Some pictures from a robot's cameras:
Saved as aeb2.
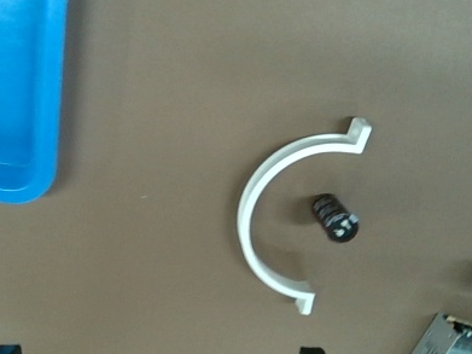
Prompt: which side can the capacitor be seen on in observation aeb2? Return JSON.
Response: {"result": "right"}

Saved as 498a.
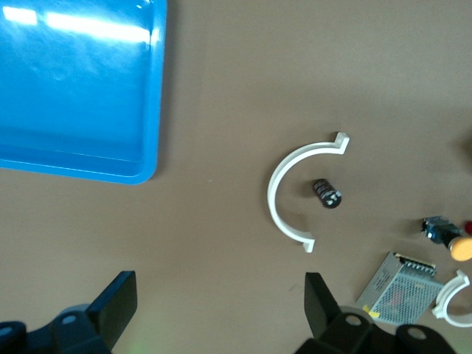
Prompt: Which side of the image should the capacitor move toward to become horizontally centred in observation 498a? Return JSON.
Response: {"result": "left"}

